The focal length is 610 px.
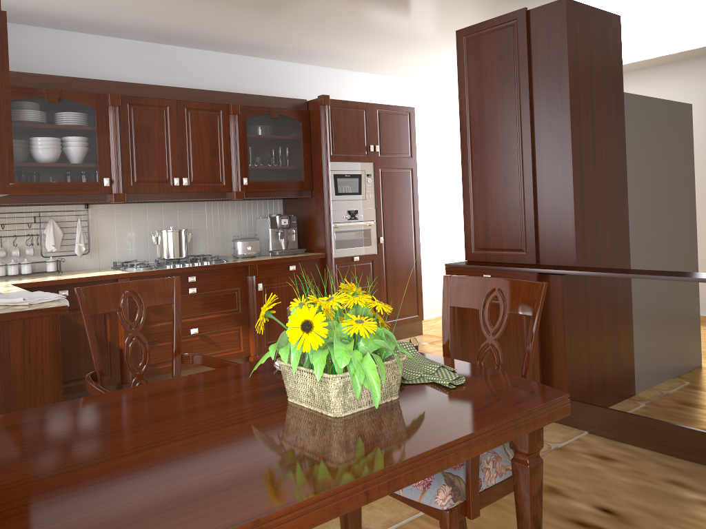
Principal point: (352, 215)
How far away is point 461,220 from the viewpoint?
21.7 ft

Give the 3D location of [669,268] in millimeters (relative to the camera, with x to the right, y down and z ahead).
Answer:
(1987, 330, 3822)

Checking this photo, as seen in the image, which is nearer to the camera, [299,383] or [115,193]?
[299,383]

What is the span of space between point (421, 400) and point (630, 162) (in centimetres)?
284

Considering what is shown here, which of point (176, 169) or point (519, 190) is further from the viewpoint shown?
point (176, 169)

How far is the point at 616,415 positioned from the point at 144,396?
2365 mm

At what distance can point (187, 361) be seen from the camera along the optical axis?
6.63 feet

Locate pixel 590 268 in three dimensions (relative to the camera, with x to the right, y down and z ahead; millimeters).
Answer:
(1171, 263, 3005)

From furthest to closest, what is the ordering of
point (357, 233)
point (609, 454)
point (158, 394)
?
1. point (357, 233)
2. point (609, 454)
3. point (158, 394)

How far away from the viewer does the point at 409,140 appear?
536 centimetres

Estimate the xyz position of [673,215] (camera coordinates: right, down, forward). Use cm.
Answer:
(204, 0, 387)

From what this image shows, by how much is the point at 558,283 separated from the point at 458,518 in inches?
79.3

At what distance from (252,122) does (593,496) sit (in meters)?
3.26

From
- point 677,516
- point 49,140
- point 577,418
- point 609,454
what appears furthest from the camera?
point 49,140

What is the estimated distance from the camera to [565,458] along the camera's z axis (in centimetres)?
272

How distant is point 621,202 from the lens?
346 centimetres

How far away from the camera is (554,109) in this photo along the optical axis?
3.22 metres

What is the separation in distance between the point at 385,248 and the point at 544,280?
2.12 metres

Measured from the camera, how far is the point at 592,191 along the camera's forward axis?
3.27m

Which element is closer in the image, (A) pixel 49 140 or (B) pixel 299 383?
(B) pixel 299 383

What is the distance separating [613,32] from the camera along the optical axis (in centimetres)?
344

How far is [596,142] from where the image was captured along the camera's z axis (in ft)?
10.8

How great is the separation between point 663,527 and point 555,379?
105 cm
